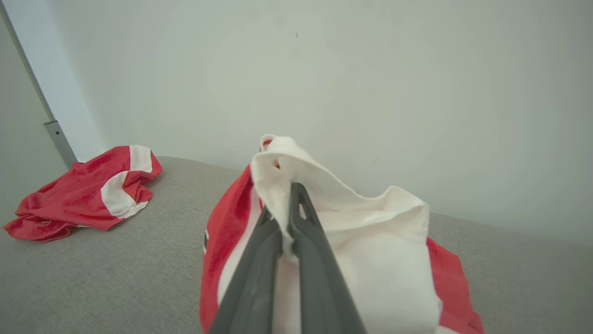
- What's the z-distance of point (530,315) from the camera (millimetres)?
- 170 millimetres
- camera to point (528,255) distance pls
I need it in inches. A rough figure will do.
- 9 inches
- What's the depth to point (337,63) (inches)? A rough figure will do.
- 17 inches
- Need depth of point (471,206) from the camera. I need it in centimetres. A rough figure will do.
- 44 centimetres
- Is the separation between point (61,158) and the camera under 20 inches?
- no
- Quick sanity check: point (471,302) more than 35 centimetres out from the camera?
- no
